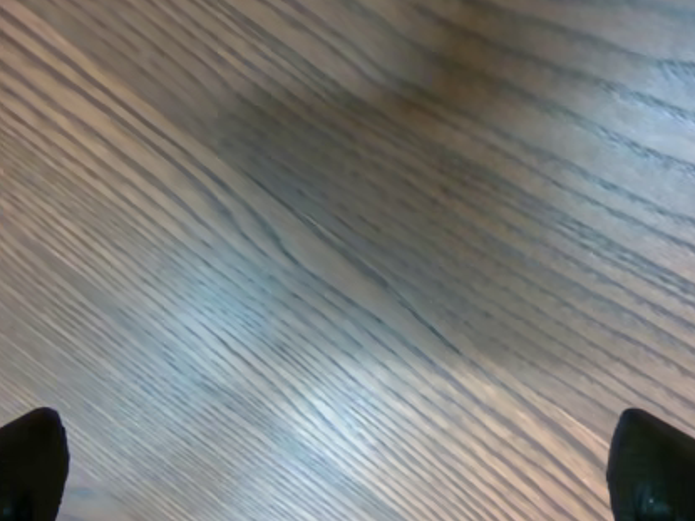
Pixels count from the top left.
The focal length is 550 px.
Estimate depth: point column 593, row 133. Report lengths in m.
Maybe 0.148m.

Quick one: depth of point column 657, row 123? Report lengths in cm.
It's 14.5cm away.

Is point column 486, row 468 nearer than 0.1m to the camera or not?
no

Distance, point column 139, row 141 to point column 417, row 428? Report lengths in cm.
It comes to 13.5cm.

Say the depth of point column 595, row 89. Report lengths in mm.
About 145mm.

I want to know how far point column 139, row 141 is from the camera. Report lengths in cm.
17.4cm.

